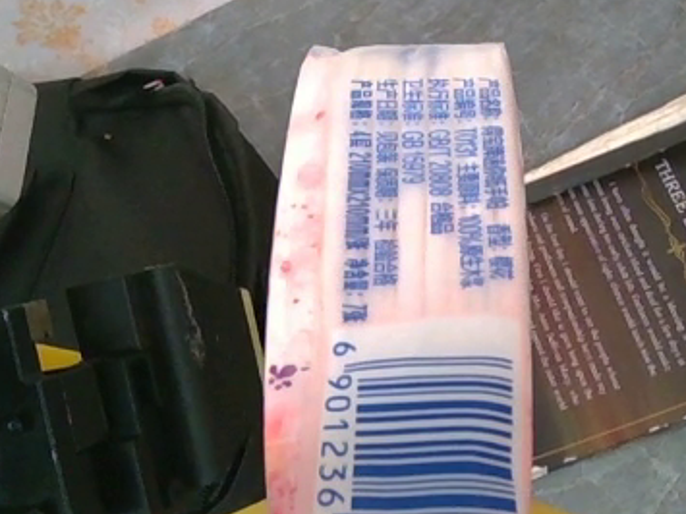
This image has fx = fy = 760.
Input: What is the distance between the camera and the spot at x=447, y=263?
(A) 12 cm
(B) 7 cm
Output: B
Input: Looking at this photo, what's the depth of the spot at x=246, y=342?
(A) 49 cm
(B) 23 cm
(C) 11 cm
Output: B
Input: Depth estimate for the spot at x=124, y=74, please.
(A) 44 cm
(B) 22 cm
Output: A
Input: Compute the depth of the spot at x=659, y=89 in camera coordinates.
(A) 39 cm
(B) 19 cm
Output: A
